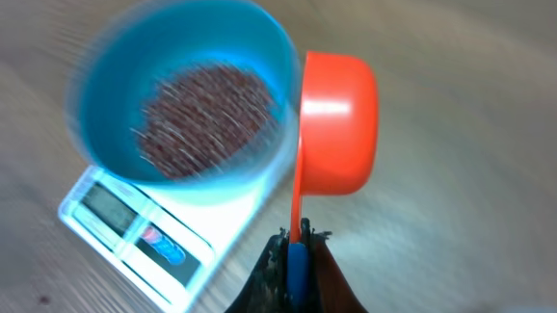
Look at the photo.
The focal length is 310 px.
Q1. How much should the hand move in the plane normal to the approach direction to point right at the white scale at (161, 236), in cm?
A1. left: 12.5, down: 11.7

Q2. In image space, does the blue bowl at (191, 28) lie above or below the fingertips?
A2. above

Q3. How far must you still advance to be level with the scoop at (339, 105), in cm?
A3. 2.7

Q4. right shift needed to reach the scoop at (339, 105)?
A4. yes

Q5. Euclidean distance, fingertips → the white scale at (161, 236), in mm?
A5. 219

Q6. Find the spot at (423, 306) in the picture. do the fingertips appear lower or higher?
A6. higher

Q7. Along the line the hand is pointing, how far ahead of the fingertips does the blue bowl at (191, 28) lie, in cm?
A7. 22.2

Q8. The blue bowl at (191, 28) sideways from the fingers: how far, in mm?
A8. left: 104

